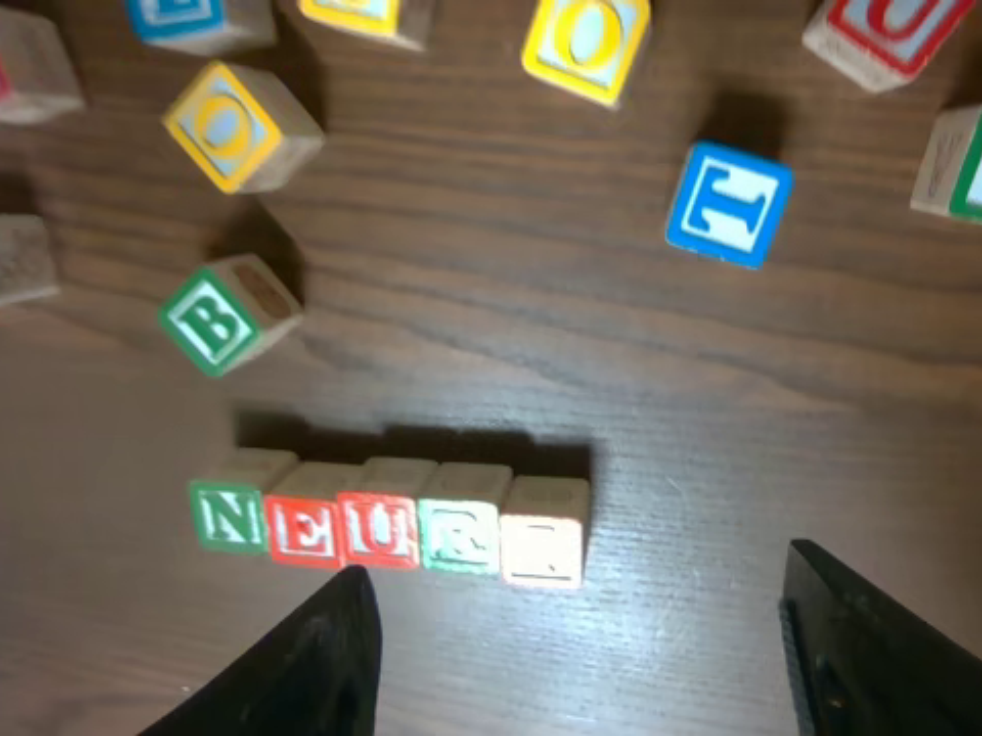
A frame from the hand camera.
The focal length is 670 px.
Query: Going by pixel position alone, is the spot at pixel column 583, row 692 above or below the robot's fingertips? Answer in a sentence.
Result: In the photo, the spot at pixel column 583, row 692 is below the robot's fingertips.
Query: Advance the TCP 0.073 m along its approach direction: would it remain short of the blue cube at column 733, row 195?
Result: Yes
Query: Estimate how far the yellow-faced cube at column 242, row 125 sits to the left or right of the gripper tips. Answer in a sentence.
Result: The left/right gap between the gripper fingers and the yellow-faced cube at column 242, row 125 measures 0.101 m left.
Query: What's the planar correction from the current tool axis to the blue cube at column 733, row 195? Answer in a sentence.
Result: To line the gripper up with the blue cube at column 733, row 195 in its own frame, it should move 0.050 m right and 0.036 m up.
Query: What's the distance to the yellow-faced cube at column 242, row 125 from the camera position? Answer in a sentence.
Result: Measured from the camera, the yellow-faced cube at column 242, row 125 is 0.206 m away.
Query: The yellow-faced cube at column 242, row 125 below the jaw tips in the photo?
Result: No.
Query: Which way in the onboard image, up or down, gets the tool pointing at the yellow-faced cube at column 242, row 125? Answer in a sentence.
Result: In the wrist camera image, pointing straight at the yellow-faced cube at column 242, row 125 requires the gripper to move up.
